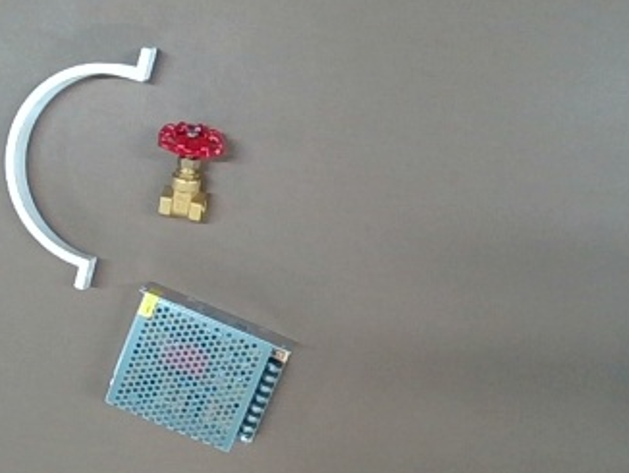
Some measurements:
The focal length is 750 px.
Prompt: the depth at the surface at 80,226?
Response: The depth is 60.8 centimetres.

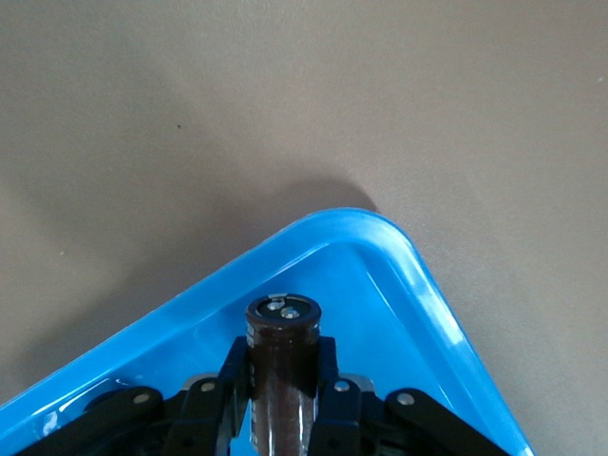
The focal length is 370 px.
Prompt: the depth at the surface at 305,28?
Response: The depth is 15.8 centimetres.

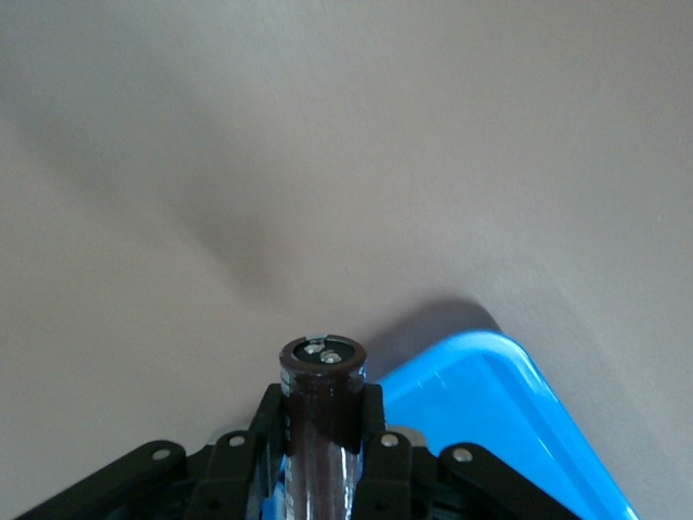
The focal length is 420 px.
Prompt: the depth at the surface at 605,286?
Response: The depth is 26.7 centimetres.

